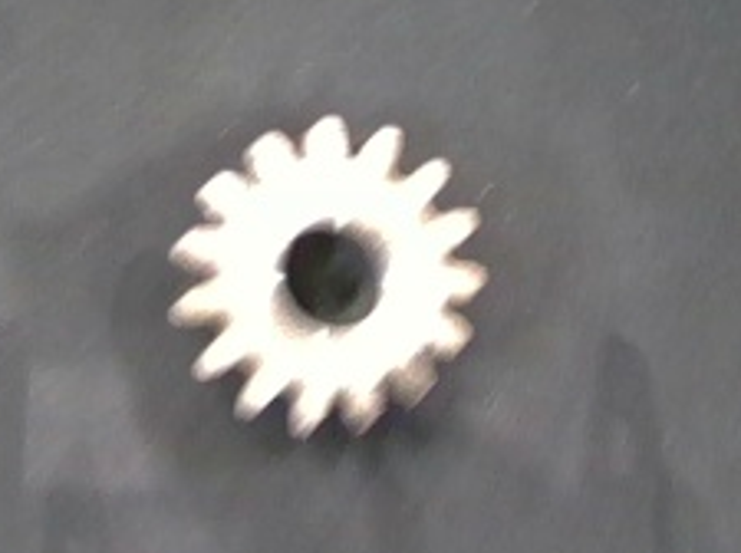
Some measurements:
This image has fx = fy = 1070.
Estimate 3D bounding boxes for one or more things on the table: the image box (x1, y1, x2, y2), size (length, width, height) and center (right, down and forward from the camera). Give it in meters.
- small white gear: [168, 115, 487, 438]; [0.042, 0.040, 0.023]; [-0.008, 0.000, 0.158] m

